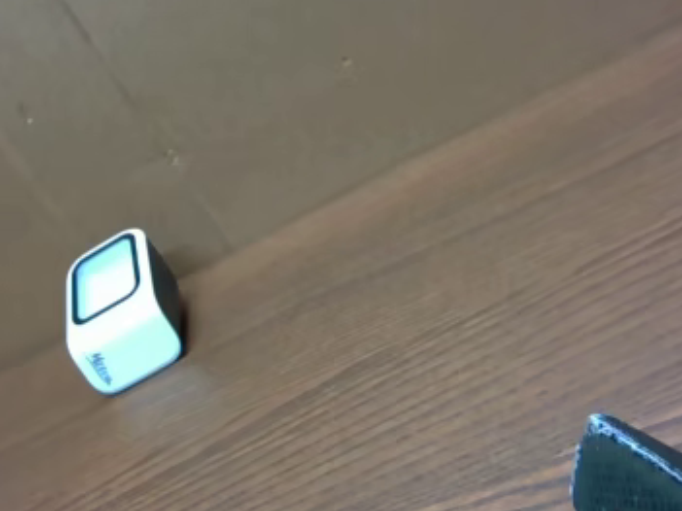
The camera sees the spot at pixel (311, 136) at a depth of 61.6cm.
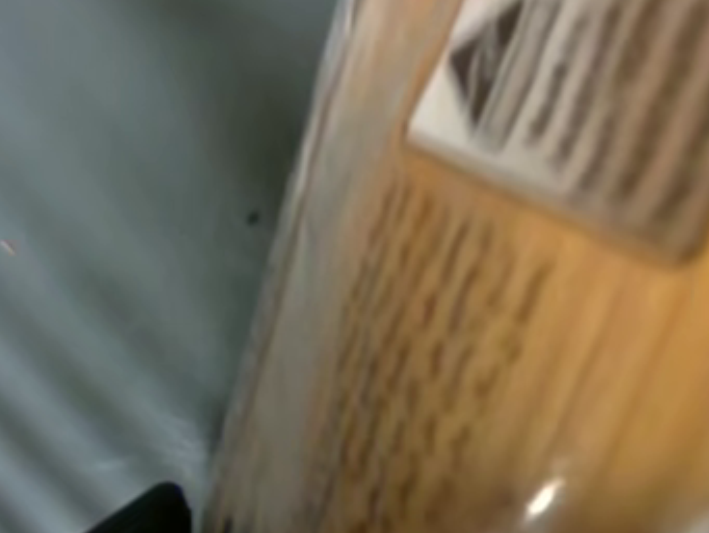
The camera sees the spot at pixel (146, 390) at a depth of 10.6cm.
